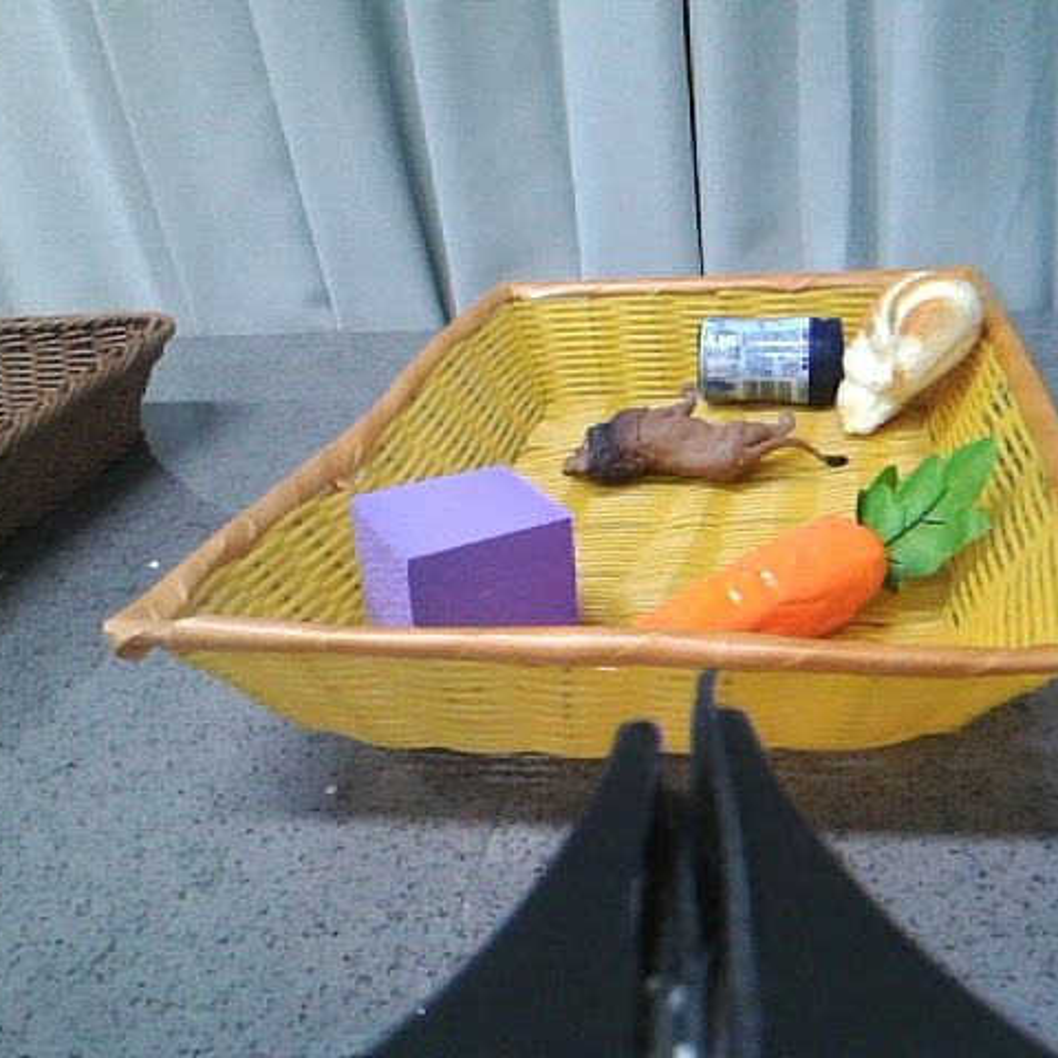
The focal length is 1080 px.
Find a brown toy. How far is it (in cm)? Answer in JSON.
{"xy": [640, 441], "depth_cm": 52.9}
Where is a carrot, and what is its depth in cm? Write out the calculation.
Location: (807, 583)
Edge pixels: (810, 524), (861, 609)
Size in the image = √((861 − 810)² + (609 − 524)²) = 99 px
Physical size ≈ 3.5 cm
Distance = focal length × physical size ÷ size in the image = 1080 × 3.5 ÷ 99 = 38.2 cm
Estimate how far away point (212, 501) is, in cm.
57.7
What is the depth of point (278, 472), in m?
0.606
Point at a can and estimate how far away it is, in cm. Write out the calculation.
Location: (752, 358)
Edge pixels: (771, 318), (771, 402)
Size in the image = 402 − 318 = 84 px
Physical size ≈ 4.6 cm
Distance = focal length × physical size ÷ size in the image = 1080 × 4.6 ÷ 84 = 59.1 cm
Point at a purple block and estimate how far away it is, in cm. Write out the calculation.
Location: (459, 549)
Edge pixels: (359, 553), (570, 543)
Size in the image = √((570 − 359)² + (553 − 543)²) = 211 px
Physical size ≈ 7.1 cm
Distance = focal length × physical size ÷ size in the image = 1080 × 7.1 ÷ 211 = 36.3 cm
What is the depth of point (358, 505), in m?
0.362
